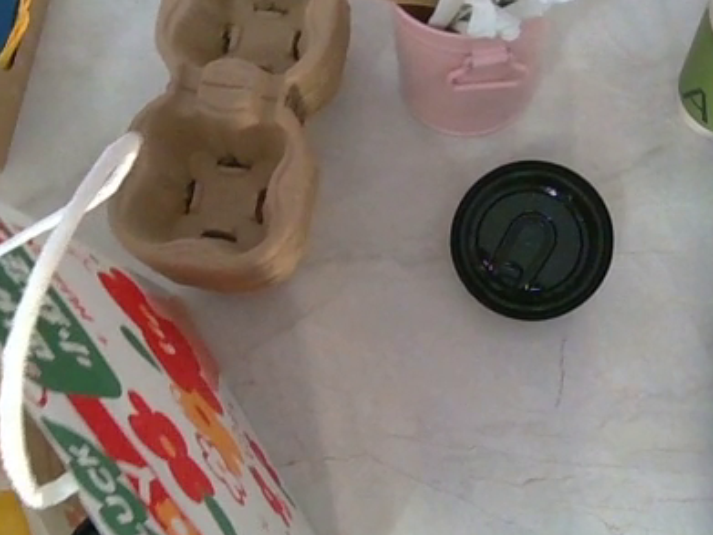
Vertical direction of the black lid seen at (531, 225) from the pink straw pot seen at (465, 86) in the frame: down
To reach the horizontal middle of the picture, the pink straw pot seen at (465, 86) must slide left.
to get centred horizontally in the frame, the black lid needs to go left.
